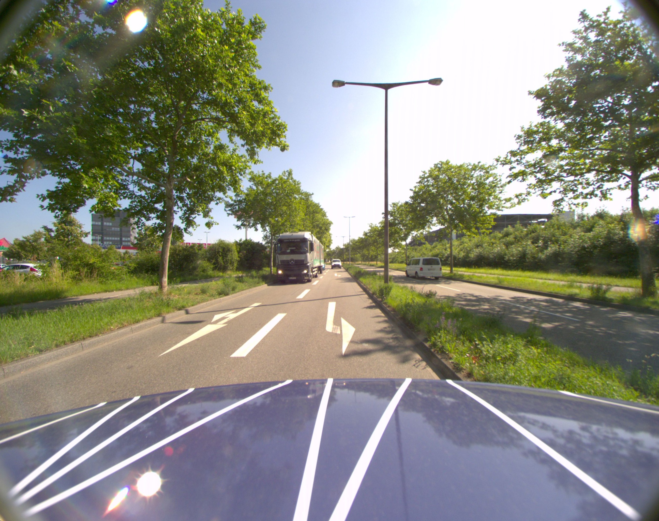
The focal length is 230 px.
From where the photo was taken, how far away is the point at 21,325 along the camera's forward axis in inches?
197

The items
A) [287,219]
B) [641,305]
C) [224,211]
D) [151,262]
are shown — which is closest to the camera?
[641,305]

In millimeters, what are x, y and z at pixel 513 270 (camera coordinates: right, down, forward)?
(21257, 890, 26896)

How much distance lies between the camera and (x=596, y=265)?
61.6ft

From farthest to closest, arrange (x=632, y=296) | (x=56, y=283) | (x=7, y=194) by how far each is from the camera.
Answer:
1. (x=56, y=283)
2. (x=632, y=296)
3. (x=7, y=194)

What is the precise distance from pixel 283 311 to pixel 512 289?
12.5m

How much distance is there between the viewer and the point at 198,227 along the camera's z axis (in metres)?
11.2

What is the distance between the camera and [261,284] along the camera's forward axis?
1465 centimetres

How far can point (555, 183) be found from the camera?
1109 centimetres

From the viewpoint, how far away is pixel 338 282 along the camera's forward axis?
1794 cm

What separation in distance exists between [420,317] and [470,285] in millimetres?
13977

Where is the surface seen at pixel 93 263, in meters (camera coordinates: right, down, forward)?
(-13.73, 0.02, 13.39)

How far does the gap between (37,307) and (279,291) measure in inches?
380

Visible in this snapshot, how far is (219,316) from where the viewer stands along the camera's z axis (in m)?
7.39

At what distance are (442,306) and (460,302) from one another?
3220mm

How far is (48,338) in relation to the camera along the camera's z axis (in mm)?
4423

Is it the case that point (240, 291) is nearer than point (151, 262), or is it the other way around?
point (240, 291)

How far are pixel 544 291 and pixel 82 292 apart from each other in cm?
2285

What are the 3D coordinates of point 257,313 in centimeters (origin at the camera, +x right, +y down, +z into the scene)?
(-245, 167, 772)

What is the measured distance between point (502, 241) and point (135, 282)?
43.8 metres

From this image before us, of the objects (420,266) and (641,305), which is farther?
(420,266)

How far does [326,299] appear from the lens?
10.1 metres

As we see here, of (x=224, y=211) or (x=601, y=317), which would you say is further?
(x=224, y=211)
